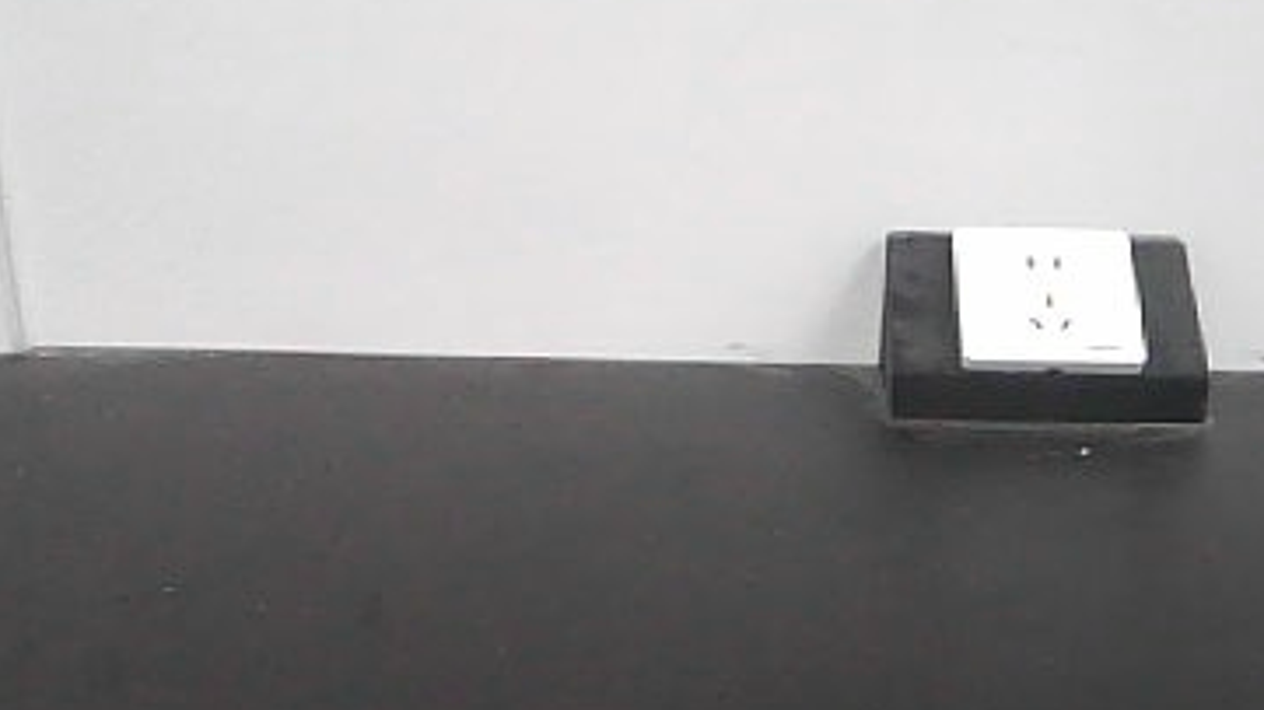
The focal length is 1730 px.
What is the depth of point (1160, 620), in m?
0.601
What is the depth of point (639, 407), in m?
0.792
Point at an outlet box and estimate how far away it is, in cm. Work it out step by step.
Pixel: (1048, 292)
Endpoints: (957, 300), (1139, 300)
Apparent size = 1139 - 957 = 182 px
Physical size: about 8.5 cm
Distance from the camera = focal length * physical size / apparent size = 1730 * 8.5 / 182 = 80.8 cm
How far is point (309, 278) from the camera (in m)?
0.850
